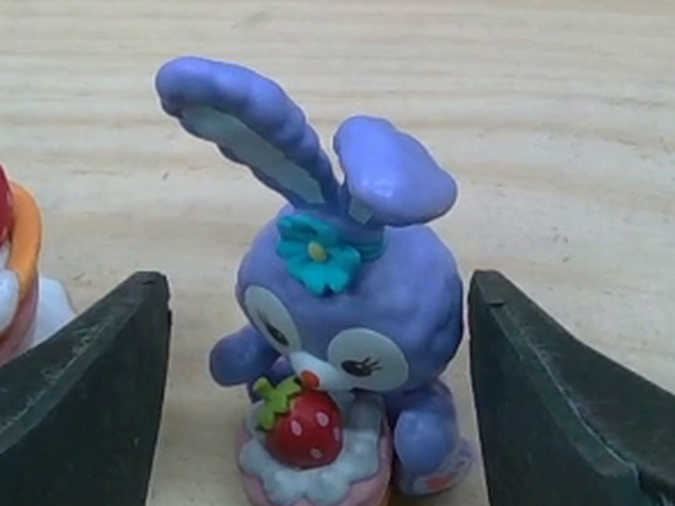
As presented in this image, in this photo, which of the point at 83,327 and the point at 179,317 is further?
the point at 179,317

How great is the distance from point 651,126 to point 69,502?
0.528 feet

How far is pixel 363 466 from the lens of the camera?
5.67 inches

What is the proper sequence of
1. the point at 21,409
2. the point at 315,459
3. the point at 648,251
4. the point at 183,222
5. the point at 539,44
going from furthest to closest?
the point at 539,44 > the point at 183,222 > the point at 648,251 > the point at 315,459 > the point at 21,409

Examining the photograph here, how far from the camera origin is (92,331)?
0.386ft

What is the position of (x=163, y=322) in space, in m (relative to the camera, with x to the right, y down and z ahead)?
(-0.029, 0.011, 0.149)

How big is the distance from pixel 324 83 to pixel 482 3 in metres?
0.051

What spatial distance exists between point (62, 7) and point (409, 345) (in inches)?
7.39

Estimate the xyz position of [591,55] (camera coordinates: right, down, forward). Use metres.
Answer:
(0.066, -0.051, 0.226)

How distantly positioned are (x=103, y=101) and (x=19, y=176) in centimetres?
3.1

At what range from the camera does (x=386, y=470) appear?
0.147 m

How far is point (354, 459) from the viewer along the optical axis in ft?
0.472

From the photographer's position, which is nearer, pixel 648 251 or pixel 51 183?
pixel 648 251

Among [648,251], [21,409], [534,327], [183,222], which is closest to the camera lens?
[21,409]

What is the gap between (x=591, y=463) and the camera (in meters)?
0.076

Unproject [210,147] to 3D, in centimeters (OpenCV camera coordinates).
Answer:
(-3.2, -2.7, 22.5)

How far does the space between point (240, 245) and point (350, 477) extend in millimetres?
76

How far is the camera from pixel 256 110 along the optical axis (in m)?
0.108

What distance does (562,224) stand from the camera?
196 mm

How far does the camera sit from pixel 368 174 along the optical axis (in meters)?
0.116

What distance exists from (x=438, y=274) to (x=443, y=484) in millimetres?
44

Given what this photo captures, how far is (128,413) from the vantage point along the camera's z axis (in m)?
0.126

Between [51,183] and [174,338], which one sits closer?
[174,338]
